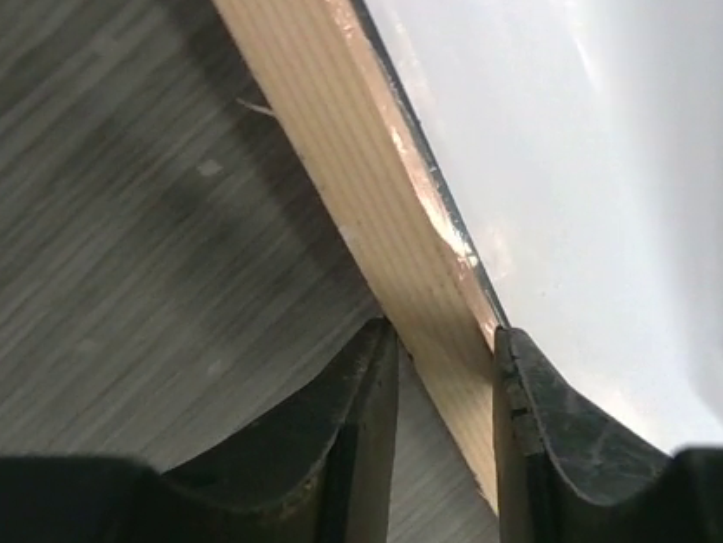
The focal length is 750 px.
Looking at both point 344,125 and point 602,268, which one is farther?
point 602,268

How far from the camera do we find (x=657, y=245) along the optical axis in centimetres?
16.4

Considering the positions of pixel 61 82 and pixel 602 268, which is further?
pixel 602 268

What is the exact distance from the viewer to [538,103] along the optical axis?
0.145 metres

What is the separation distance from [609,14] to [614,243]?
50 millimetres

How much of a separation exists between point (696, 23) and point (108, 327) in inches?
5.10

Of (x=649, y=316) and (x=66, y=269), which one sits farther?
(x=649, y=316)

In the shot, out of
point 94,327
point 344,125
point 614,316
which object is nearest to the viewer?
point 344,125

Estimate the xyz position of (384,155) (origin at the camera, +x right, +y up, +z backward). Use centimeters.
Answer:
(0.4, 1.9, -12.5)

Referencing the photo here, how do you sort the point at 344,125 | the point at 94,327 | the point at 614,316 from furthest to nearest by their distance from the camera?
the point at 614,316 → the point at 94,327 → the point at 344,125

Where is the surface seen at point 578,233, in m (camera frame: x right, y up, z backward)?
(0.047, 0.008, -0.159)

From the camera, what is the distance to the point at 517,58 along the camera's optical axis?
0.140 metres

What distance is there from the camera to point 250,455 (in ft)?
0.274

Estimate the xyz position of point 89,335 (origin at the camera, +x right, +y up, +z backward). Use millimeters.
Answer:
(-50, -12, -147)

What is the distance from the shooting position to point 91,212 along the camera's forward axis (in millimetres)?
138

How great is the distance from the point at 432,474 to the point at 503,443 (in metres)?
0.063

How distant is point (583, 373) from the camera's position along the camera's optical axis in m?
0.175

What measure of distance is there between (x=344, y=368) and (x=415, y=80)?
0.056 metres

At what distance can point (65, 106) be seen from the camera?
0.129m

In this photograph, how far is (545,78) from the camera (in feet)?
0.469

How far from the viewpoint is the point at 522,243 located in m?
0.158

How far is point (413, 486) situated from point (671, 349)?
7.1 centimetres

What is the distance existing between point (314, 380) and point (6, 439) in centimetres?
7.5
